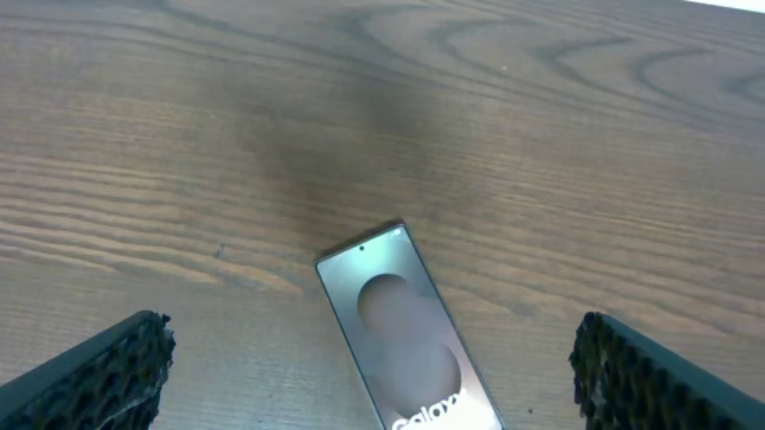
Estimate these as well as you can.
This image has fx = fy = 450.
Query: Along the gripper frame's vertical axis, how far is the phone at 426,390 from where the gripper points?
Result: down 199 millimetres
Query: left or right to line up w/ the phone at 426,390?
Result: right
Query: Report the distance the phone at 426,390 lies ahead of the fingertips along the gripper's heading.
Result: 148 millimetres
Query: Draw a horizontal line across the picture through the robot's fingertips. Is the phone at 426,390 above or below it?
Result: below
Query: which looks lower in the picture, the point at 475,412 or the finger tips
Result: the point at 475,412
